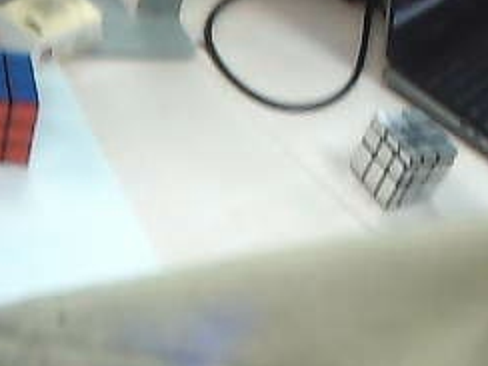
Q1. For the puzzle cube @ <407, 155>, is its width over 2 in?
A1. Yes

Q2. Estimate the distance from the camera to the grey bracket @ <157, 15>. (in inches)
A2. 33.6 in

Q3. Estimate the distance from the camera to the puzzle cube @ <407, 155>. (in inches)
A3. 29.7 in

